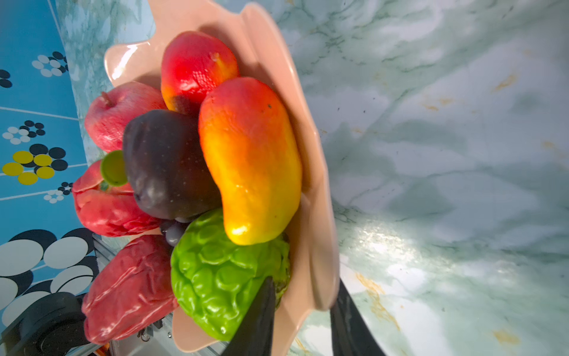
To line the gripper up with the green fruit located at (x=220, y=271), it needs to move four centimetres left.
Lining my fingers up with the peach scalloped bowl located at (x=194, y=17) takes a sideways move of six centimetres left.
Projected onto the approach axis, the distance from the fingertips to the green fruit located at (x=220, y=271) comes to one centimetre.
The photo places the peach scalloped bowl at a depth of twelve centimetres.
